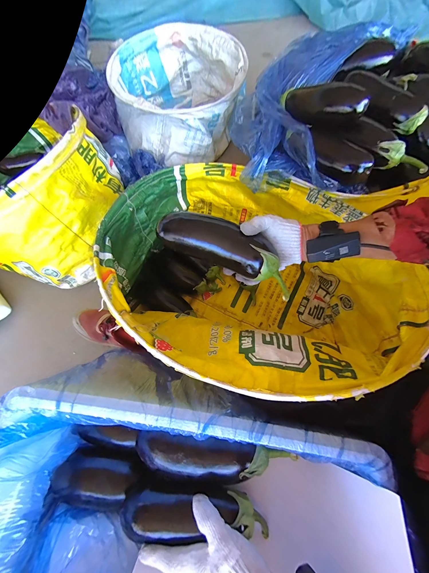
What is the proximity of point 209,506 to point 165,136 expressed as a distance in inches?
40.27

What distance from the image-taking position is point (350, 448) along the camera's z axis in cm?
27.6

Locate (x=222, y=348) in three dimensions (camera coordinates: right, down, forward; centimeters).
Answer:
(1.3, 10.3, 36.8)

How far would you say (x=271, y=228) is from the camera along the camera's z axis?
37.3 centimetres

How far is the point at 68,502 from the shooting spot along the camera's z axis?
1.189 ft

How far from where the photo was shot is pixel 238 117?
0.643 meters

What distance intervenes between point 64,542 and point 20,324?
58.8 cm

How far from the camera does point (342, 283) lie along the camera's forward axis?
1.803ft

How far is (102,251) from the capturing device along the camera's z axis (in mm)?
428

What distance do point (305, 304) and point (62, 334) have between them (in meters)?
0.756

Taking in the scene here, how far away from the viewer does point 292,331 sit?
0.645 m

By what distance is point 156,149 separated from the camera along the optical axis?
2.788 ft

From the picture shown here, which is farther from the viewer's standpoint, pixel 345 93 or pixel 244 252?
pixel 345 93

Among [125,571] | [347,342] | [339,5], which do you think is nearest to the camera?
[125,571]

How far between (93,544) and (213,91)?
1.499 meters

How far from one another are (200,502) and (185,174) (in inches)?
25.25

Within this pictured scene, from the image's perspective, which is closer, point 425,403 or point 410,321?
point 425,403

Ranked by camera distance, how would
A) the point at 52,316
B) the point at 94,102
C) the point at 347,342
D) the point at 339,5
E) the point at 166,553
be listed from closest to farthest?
the point at 166,553 → the point at 347,342 → the point at 52,316 → the point at 94,102 → the point at 339,5

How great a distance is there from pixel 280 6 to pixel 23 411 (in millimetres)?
2170

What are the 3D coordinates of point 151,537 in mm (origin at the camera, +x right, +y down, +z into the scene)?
(-86, 340, 297)

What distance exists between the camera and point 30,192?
50.0 centimetres

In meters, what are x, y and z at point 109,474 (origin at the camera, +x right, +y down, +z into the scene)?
(-0.181, 0.325, 0.379)

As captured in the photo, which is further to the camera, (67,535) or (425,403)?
(67,535)
